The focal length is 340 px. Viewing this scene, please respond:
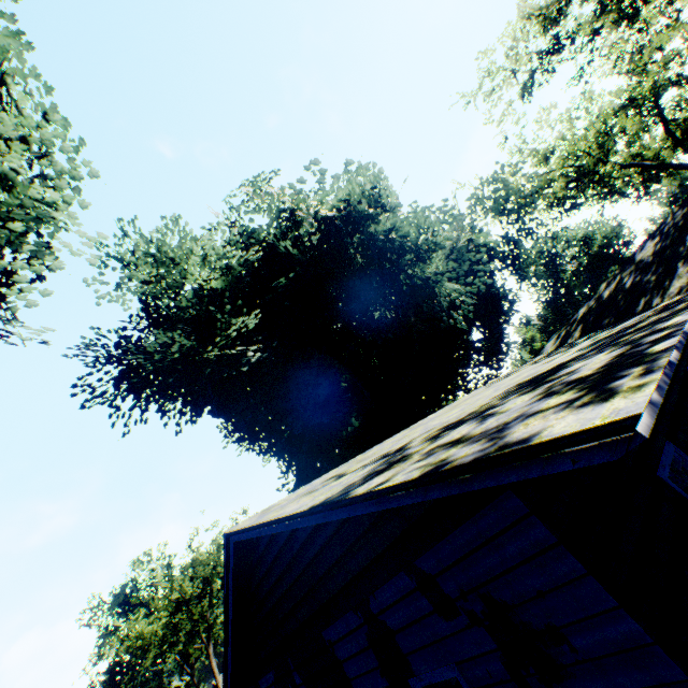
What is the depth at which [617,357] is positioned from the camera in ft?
11.9

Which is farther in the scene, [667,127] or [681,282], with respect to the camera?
[667,127]

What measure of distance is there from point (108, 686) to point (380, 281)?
116 meters

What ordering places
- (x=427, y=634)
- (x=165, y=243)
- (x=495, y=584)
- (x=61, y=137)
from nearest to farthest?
(x=495, y=584) → (x=427, y=634) → (x=61, y=137) → (x=165, y=243)

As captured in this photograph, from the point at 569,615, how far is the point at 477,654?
124cm

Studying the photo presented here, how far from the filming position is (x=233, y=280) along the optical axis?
57.2ft

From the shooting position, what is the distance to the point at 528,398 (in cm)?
394

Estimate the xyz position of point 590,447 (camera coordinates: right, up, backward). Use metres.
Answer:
(1.34, -0.56, -1.86)

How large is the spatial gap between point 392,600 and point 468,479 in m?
2.70

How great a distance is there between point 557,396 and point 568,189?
4062cm

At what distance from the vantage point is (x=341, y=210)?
1772 centimetres

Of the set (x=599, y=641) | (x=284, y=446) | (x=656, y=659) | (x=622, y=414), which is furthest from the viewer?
(x=284, y=446)

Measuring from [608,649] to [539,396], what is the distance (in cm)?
205

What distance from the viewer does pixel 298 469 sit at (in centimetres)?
2689

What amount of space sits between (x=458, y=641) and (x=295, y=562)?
124 inches

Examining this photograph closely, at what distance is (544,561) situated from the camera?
106 inches

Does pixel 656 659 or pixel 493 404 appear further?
pixel 493 404

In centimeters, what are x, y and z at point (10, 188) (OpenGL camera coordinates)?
(-755, 351, -778)

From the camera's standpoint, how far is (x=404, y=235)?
1697cm

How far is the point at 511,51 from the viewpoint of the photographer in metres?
18.8

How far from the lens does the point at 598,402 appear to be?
2.17 meters

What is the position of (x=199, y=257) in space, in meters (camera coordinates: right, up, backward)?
(-6.87, 4.11, -16.34)

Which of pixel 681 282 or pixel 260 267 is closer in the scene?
pixel 681 282
